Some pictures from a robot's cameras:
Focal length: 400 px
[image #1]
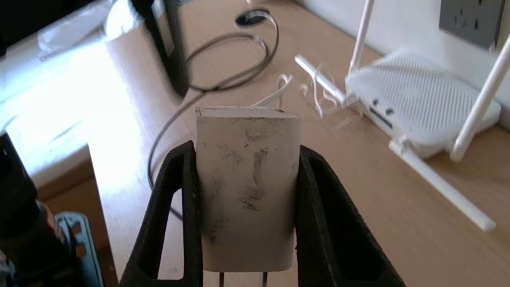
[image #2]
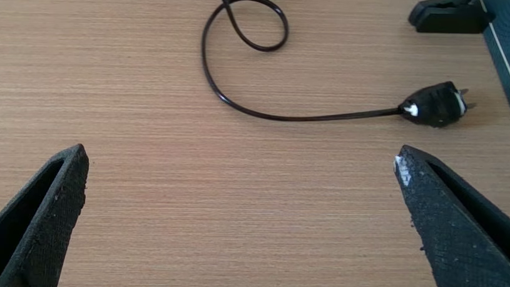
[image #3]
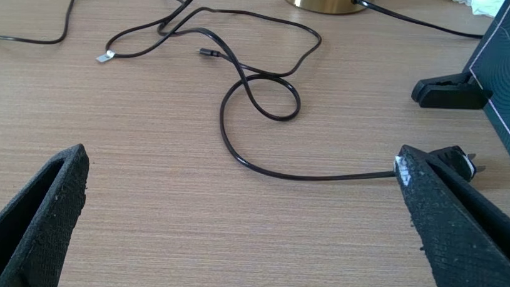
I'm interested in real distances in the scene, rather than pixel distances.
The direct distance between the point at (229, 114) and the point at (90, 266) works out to 17.3 cm.
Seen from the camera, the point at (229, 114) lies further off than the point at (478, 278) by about 26.8 cm.
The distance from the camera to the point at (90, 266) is 24.0 cm.
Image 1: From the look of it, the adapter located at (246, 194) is 10.8 cm from the camera.
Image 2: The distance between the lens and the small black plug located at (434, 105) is 30.1 cm.
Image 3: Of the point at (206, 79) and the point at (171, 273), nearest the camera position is the point at (171, 273).
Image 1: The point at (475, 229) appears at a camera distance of 47.2 cm.
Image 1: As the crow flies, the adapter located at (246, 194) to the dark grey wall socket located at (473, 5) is 53.3 cm.
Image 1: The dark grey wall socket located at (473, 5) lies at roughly 53.2 cm from the camera.
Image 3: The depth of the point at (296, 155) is 32.8 cm.
